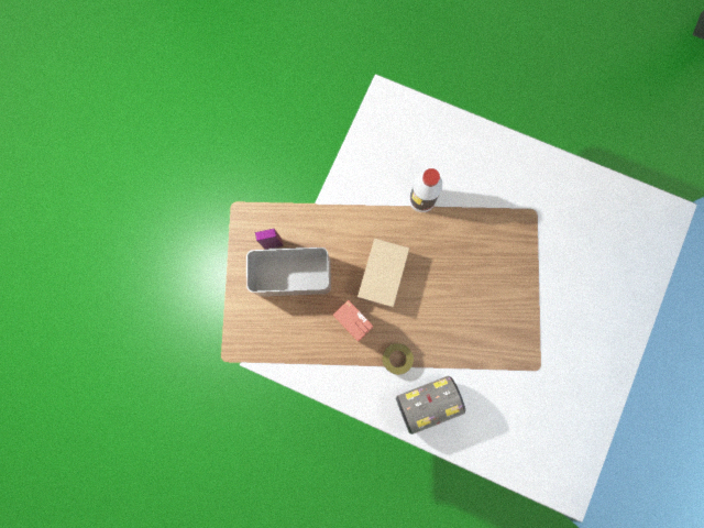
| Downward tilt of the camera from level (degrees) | 81 deg |
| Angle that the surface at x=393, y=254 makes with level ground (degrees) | 0 deg |
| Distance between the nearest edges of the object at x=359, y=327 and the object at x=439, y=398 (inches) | 4.8 in |
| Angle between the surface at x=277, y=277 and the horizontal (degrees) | 0 deg |
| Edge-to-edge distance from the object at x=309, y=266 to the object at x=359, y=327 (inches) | 1.7 in |
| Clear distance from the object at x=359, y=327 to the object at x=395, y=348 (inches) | 1.8 in |
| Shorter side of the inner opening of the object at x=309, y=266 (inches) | 2.9 in |
